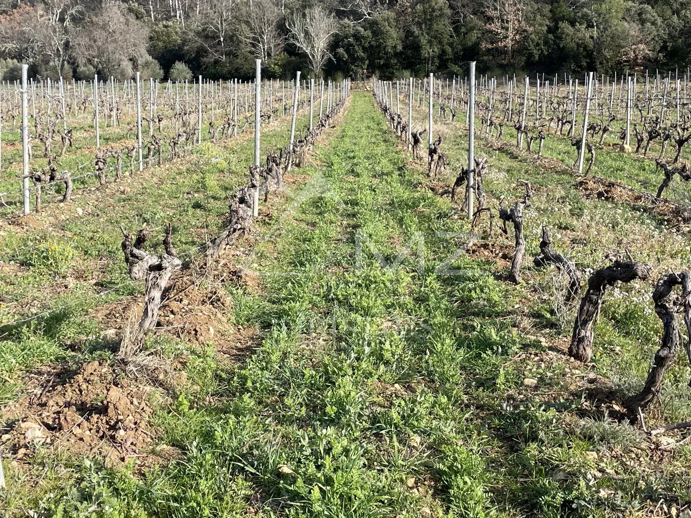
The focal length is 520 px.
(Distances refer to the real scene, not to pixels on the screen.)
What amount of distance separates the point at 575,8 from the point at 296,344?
189ft

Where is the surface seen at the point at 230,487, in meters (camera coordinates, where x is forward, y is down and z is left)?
(3.06, 1.35, 0.68)

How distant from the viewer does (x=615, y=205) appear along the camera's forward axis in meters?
9.37

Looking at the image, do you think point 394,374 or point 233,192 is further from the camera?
point 233,192

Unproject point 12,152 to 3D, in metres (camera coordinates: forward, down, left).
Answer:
(13.77, -2.82, 8.85)

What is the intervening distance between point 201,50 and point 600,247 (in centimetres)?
6278

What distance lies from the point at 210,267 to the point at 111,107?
693 inches

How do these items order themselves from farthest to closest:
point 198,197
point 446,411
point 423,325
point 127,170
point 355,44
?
point 355,44 > point 127,170 > point 198,197 > point 423,325 > point 446,411

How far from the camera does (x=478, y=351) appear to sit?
4.57 m

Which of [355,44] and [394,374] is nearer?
[394,374]

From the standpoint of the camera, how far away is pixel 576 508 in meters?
2.93

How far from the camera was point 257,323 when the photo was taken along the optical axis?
517 centimetres

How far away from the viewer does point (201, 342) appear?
4.57 m

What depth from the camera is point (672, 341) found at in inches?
133

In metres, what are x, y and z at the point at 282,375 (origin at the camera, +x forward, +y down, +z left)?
(4.15, 0.93, 0.50)

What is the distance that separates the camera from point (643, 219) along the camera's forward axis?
8453 mm

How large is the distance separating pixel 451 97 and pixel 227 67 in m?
34.3

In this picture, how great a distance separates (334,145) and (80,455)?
1423 cm

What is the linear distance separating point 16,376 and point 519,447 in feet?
12.3

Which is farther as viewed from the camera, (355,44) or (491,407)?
(355,44)

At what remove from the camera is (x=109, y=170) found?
468 inches

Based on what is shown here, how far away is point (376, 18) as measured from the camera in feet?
189

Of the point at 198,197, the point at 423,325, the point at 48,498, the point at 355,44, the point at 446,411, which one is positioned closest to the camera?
the point at 48,498
